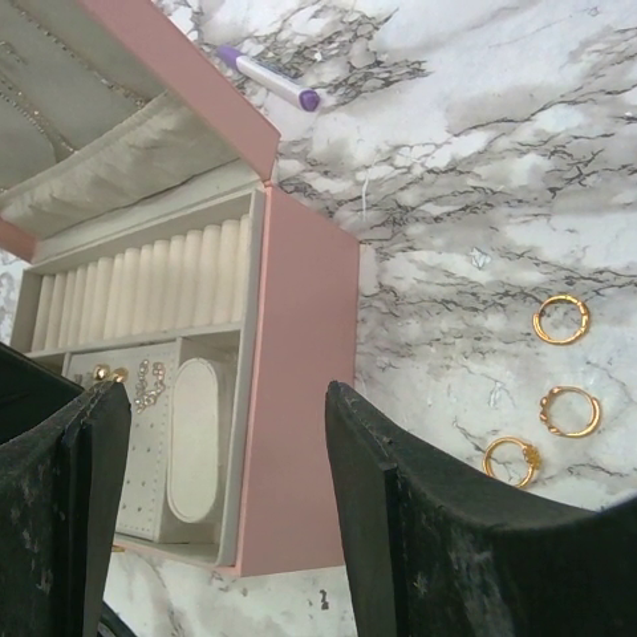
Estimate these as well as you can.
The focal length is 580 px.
To line up with the gripper, the pink box at [293, 337] must be moved to the left in this image.
In distance from the camera, the purple cap at [227, 49] compared with the pink box at [293, 337] is farther.
The answer for where the purple cap at [227, 49] is vertically in the image relative to the pink box at [293, 337] is up.
